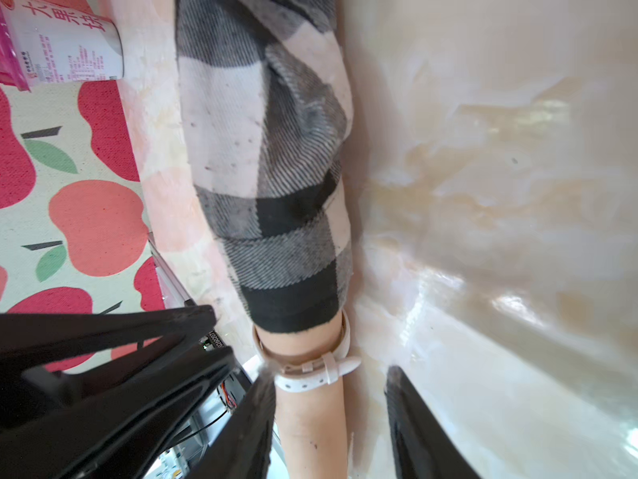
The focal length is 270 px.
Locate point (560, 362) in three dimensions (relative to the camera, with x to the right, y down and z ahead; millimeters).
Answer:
(76, 36, 82)

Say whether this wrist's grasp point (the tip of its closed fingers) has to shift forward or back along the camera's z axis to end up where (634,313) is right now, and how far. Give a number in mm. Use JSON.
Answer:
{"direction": "back", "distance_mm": 28}

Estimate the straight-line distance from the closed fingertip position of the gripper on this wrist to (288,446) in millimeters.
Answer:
67

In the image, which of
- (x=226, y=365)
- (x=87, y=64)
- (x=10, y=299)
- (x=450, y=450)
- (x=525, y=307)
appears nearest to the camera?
(x=450, y=450)

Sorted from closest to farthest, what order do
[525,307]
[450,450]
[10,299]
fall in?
[450,450] → [525,307] → [10,299]

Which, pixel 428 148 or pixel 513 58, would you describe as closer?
pixel 513 58

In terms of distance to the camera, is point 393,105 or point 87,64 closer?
point 393,105

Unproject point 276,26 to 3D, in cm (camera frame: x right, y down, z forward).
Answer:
(-1.1, -5.3, 7.1)

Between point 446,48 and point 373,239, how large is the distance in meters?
0.069

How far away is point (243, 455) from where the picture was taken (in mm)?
66

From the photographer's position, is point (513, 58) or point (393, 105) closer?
point (513, 58)

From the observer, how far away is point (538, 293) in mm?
81

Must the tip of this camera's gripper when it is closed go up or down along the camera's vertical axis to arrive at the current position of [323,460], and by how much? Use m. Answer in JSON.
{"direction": "down", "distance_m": 0.056}

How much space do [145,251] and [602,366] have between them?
0.659 m

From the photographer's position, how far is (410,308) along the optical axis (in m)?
0.117

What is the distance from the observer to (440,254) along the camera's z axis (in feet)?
0.330

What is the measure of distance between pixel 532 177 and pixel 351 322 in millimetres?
104

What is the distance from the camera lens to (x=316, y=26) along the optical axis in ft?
0.250

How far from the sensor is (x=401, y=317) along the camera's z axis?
0.400ft

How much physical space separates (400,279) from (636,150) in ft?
0.251

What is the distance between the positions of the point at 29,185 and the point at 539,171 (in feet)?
2.049

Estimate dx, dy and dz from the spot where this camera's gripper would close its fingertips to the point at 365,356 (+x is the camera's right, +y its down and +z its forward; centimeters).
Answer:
(2.3, 1.0, 5.2)

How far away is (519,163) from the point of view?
0.076 m

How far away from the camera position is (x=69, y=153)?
43.9cm

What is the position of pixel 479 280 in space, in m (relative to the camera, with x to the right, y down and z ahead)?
(0.056, 0.013, 0.093)

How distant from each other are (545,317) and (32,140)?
621 mm

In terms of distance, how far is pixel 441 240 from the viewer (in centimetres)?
9.8
